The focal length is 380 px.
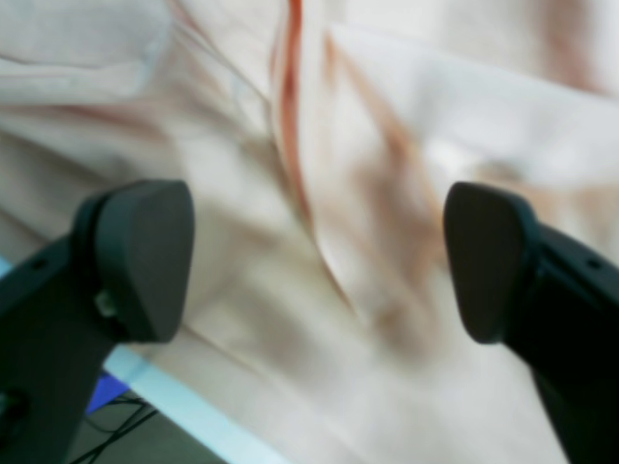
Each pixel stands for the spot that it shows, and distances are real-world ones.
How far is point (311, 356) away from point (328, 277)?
0.119 ft

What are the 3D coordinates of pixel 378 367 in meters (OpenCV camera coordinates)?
(0.031, 0.061, 0.171)

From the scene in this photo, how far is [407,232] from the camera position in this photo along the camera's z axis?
0.551 ft

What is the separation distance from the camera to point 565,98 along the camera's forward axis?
6.30 inches

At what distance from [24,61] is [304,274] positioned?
0.178m

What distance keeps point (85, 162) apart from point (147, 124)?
3.7cm

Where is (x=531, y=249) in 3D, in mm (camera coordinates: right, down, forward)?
(41, 3, 69)

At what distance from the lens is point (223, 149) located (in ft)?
0.555

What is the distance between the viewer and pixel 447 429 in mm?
170

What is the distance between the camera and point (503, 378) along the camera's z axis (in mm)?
167

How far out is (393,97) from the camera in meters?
0.159

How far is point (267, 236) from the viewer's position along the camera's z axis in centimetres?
17.1

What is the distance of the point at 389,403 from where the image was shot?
0.562 feet

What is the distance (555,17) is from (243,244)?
16.5 centimetres

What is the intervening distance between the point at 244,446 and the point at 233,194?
0.114 m

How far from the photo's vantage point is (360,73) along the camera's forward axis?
0.159 m

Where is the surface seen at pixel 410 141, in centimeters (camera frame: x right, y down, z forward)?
(4.3, -3.9, 16.3)

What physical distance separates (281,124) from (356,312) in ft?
0.290
